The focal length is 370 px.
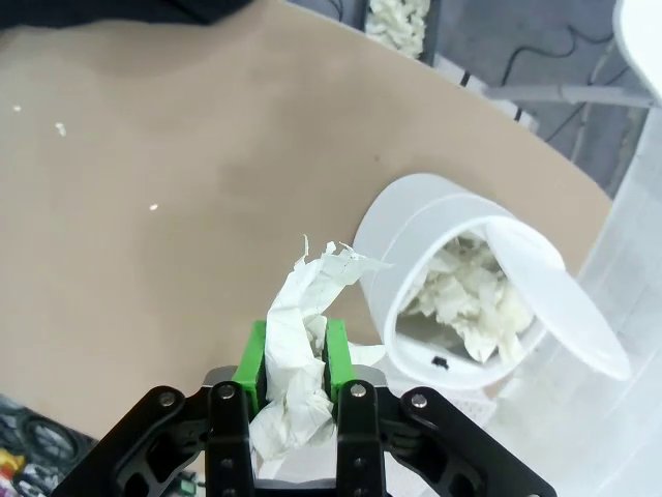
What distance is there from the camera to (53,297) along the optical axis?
34.5 cm

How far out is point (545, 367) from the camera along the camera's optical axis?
1419 mm

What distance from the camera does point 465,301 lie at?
250 millimetres

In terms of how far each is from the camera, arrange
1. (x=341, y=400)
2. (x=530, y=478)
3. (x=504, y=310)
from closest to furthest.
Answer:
(x=530, y=478), (x=341, y=400), (x=504, y=310)

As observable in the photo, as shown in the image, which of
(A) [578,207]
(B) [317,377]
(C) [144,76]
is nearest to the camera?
(B) [317,377]

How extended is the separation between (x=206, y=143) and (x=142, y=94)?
75 millimetres

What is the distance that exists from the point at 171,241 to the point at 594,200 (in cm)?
46.9

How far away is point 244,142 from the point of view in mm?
307

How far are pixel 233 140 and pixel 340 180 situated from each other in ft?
0.331

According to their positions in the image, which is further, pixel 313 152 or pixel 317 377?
pixel 313 152

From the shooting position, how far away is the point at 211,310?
14.59 inches

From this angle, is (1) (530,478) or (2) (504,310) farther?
(2) (504,310)

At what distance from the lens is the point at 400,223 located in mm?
263

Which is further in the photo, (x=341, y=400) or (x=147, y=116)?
(x=147, y=116)

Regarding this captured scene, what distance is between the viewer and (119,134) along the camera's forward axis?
0.947 feet

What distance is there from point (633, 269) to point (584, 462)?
75.8 cm

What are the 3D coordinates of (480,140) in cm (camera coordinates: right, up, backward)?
(14.2, 11.1, -32.9)

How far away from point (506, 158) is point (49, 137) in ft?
1.472

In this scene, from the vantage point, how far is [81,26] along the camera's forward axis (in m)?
0.239

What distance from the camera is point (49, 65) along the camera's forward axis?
0.813 ft

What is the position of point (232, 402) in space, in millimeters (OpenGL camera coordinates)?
(-27, -40, -97)

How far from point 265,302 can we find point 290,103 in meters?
0.193

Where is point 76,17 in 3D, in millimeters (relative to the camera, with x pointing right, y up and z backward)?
(-203, 191, -205)
